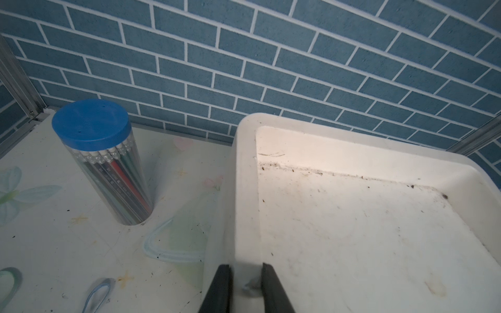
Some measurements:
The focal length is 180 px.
Is the blue-lidded pencil canister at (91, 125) less than 0.3 metres from the gripper's fingertips?
a: Yes
b: No
Answer: a
